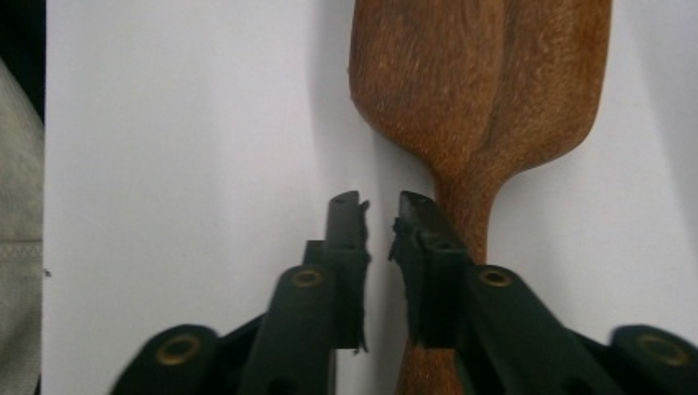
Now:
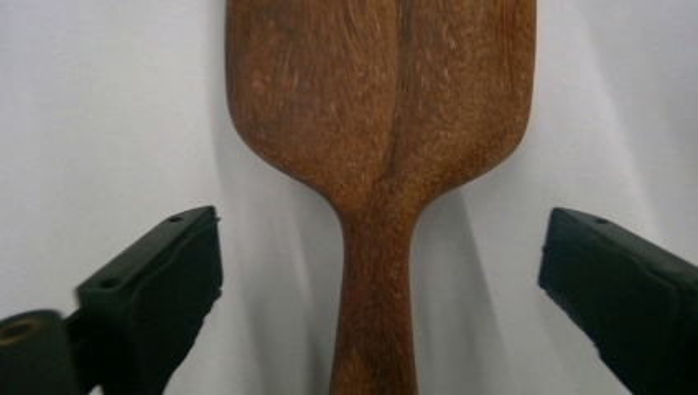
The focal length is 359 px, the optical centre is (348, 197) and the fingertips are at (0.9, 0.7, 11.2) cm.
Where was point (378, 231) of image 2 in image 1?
[471, 195]
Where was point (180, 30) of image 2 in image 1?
[288, 17]
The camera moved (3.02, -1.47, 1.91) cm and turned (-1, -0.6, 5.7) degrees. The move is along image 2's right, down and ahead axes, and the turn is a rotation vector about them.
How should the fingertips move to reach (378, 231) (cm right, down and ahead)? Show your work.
Same point in image 1: (471, 195)
Lens distortion: small
Corrected for the turn = (471, 195) rotated by (1, 0.6, -5.7) degrees = (474, 176)
Shift in x = 474 - 378 = 96 px
Pixels from centre = 474 - 348 = 126 px
Depth = (focal length × move right - pixels from centre × move ahead) / shift = (359 × 3.02 - 126 × 1.91) / 96 = (1084.18 - 240.66) / 96 = 843.52 / 96 = 8.8 cm
Right of the camera = (x - centre x) × depth / focal length = (378 - 348) × 8.8 / 359 = 0.7 cm
Down from the camera = (y - centre y) × depth / focal length = (231 - 197) × 8.8 / 359 = 0.8 cm
Offset = (right, down, depth) - fingertips = (0.7, 0.8, 8.8) - (0.9, 0.7, 11.2) = (-0.2, 0.1, -2.4) cm
If I closed now, would that point be between the fingertips? yes
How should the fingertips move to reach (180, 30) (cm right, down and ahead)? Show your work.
Same point in image 1: (288, 17)
Lens distortion: small
Corrected for the turn = (288, 17) rotated by (1, 0.6, -5.7) degrees = (273, 16)
Shift in x = 273 - 180 = 93 px
Pixels from centre = 273 - 348 = -75 px
Depth = (focal length × move right - pixels from centre × move ahead) / shift = (359 × 3.02 - (-75) × 1.91) / 93 = (1084.18 - (-143.25)) / 93 = 1227.43 / 93 = 13.2 cm
Right of the camera = (x - centre x) × depth / focal length = (180 - 348) × 13.2 / 359 = -6.2 cm
Down from the camera = (y - centre y) × depth / focal length = (30 - 197) × 13.2 / 359 = -6.1 cm
Offset = (right, down, depth) - fingertips = (-6.2, -6.1, 13.2) - (0.9, 0.7, 11.2) = (-7.1, -6.8, 2.0) cm
If I closed now, would that point be between the fingertips? no
